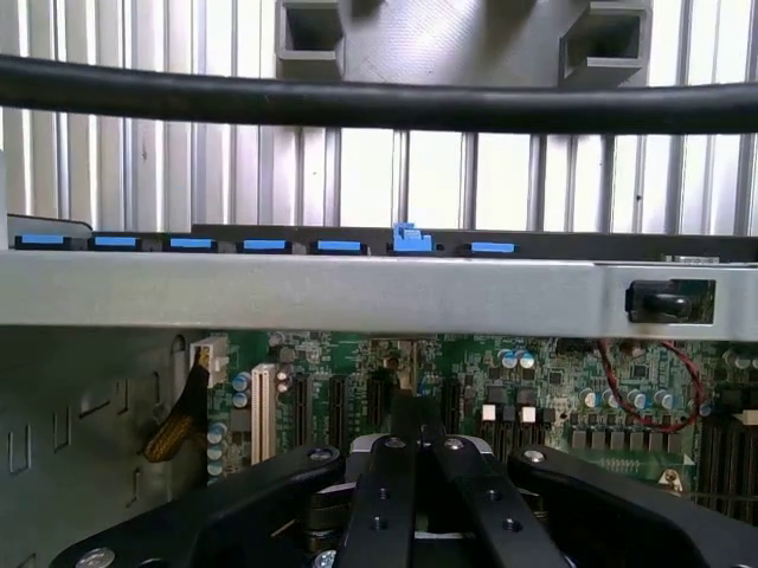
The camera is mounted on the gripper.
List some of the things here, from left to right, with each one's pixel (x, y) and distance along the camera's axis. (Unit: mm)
blue plastic clip: [27, 239], 124 mm
blue plastic clip: [103, 240], 125 mm
blue plastic clip: [177, 243], 124 mm
blue plastic clip: [251, 244], 126 mm
blue plastic clip: [321, 245], 125 mm
blue plastic clip: [406, 237], 136 mm
blue plastic clip: [476, 247], 124 mm
green circuit board: [506, 392], 251 mm

